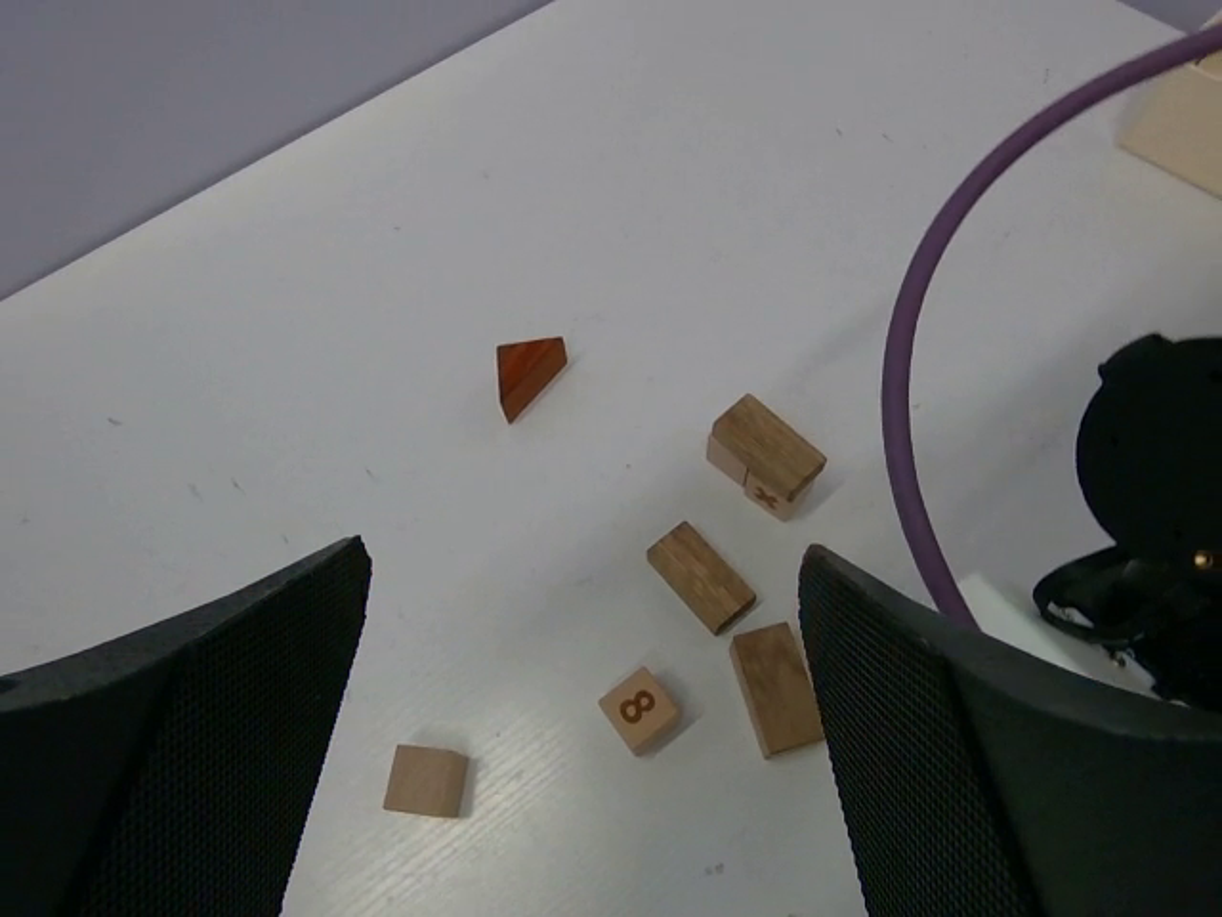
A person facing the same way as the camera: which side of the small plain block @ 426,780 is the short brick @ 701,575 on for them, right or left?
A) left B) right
B
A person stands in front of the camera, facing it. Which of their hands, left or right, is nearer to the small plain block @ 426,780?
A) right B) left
A
